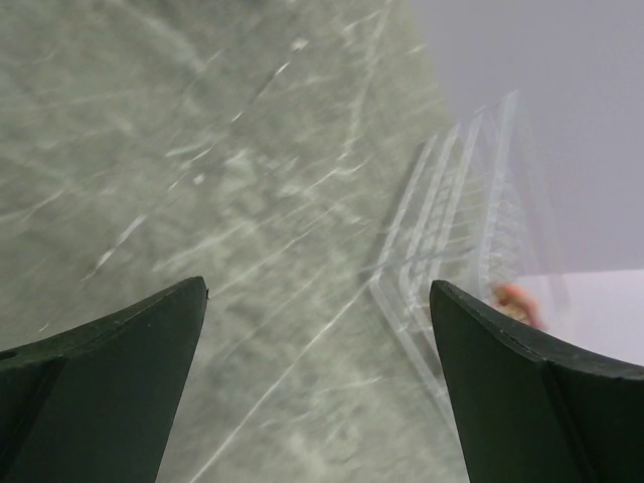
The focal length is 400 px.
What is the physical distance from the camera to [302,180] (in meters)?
0.30

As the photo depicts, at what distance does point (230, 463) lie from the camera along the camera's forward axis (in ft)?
0.74

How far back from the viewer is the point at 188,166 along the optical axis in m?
0.22

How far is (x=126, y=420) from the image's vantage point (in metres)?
0.10

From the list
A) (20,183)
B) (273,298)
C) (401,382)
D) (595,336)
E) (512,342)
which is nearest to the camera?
(512,342)

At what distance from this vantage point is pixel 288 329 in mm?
275

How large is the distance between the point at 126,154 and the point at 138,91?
3.6cm

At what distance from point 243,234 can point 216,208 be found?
0.081 feet

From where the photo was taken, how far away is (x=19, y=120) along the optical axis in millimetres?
160

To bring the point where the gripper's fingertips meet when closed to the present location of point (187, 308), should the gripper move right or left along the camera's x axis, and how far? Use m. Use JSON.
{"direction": "left", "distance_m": 0.043}

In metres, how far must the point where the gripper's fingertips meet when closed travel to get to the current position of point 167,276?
0.10

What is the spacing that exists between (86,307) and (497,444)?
16.9 cm

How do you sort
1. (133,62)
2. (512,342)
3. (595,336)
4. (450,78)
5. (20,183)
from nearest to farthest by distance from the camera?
(512,342) → (20,183) → (133,62) → (450,78) → (595,336)

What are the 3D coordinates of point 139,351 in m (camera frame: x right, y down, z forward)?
(-0.049, 0.029, 0.101)

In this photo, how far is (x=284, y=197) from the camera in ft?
0.94

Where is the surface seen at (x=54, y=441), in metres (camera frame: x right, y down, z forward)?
(-0.050, 0.037, 0.072)

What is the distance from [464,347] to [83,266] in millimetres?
161

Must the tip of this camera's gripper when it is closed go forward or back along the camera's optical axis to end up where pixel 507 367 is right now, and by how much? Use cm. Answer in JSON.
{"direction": "back", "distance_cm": 6.5}

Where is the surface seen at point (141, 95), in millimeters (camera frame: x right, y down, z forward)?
(-98, -75, 205)

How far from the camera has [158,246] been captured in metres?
0.20

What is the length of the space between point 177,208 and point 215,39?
0.382ft

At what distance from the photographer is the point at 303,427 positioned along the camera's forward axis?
0.28 meters

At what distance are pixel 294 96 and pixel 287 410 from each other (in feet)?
0.76

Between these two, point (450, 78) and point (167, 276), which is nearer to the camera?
point (167, 276)

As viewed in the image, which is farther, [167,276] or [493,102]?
[493,102]

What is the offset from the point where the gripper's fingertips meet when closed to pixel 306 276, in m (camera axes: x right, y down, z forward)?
(-0.012, 0.009, 0.148)

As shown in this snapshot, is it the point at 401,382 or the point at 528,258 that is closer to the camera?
the point at 401,382
